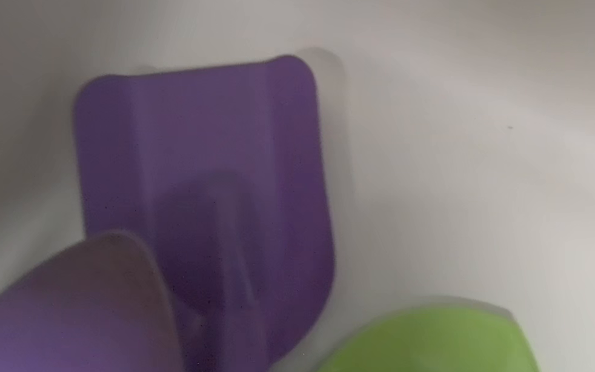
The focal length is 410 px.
How far is the spot at 202,29 from me, looking through this camera (meters)?
Answer:
0.14
Judging from the image, how far is the spot at 202,29 from the spot at 60,153 (meters)?
Answer:
0.06
In this picture, how far from the camera is the spot at 62,146 (meters)?
Answer:
0.14
Please report the distance between the lens and the spot at 196,326. (in meters)
Answer:
0.13
How far into the scene is the spot at 91,195, counting from the camera (meters)?
Answer:
0.13
Measure how far the spot at 91,195 and the spot at 62,146 are from each other. (in meters)
Answer:
0.02
Distance of the spot at 196,326 relative to the spot at 211,234 (meters)?
Answer:
0.03
